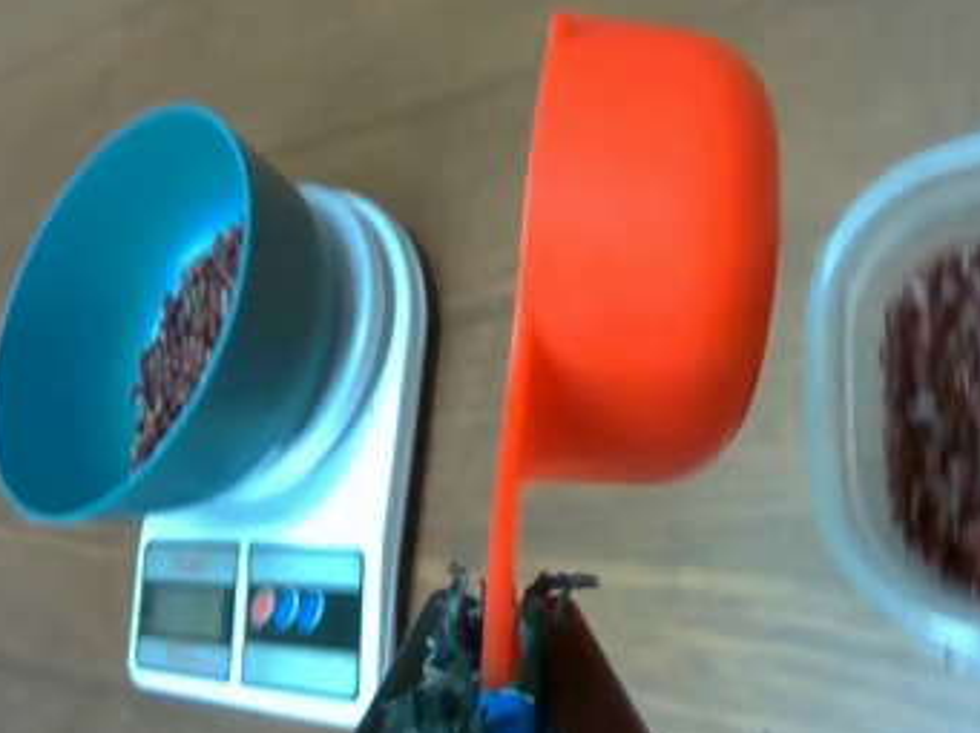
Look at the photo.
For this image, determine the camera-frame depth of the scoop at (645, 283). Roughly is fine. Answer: 96 millimeters
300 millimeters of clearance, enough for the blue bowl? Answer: yes
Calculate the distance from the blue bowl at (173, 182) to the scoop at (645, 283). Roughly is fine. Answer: 365 millimeters
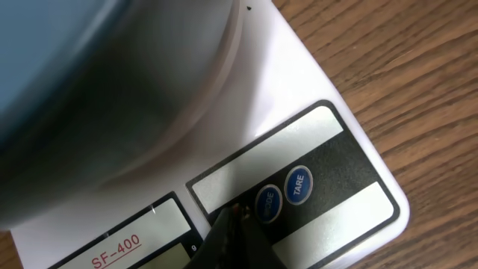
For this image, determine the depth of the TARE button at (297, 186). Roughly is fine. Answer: 97 millimeters
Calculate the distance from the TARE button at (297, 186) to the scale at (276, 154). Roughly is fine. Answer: 15 millimeters
